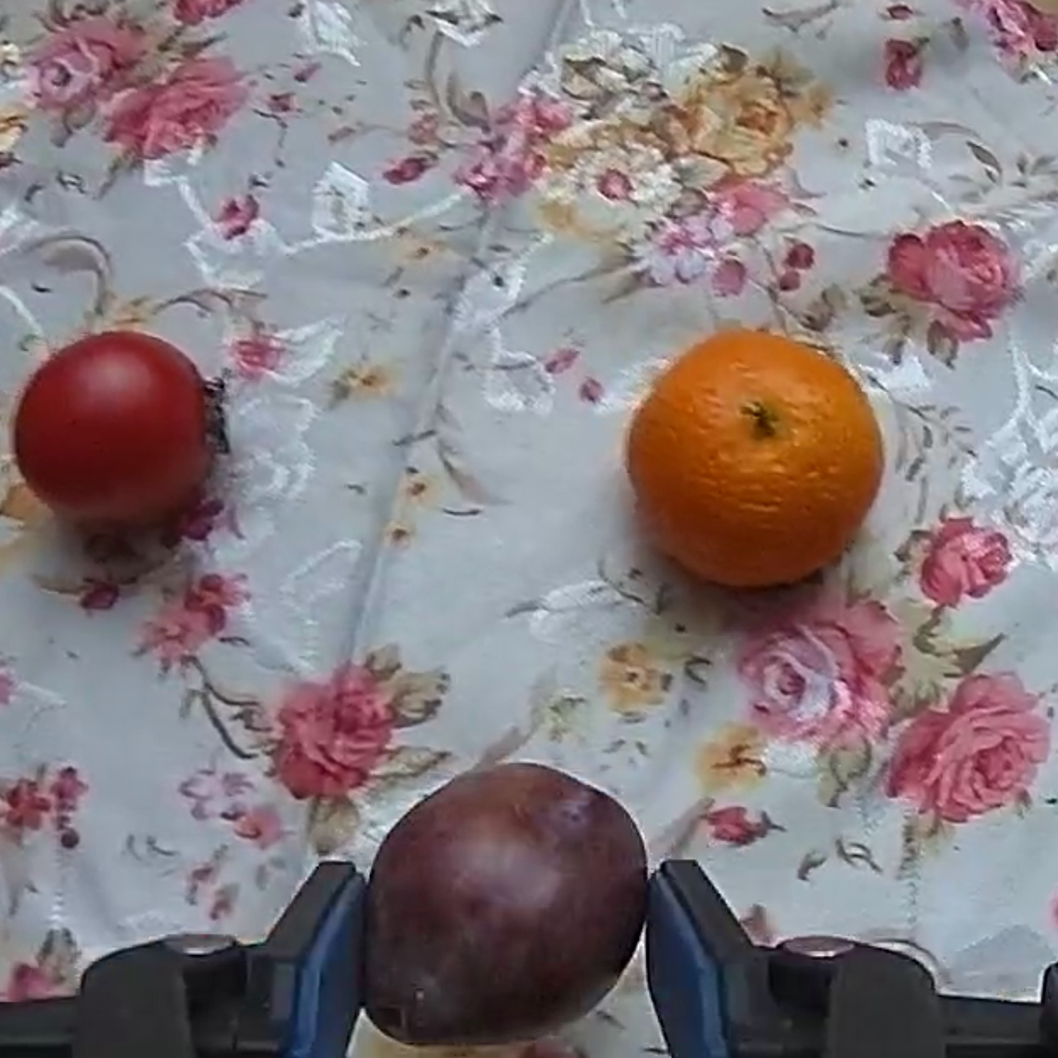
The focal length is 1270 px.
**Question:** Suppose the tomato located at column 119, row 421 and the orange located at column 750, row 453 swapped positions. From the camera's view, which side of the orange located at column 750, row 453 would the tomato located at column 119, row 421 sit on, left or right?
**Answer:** right

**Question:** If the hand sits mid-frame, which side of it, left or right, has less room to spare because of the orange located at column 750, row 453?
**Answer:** right

